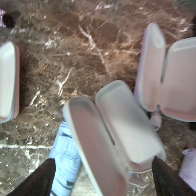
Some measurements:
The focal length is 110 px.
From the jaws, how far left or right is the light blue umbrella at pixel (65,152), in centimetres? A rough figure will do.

7 cm left

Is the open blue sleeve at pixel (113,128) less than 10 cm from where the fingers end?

nope

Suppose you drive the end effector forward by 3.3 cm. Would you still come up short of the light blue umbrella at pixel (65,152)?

yep

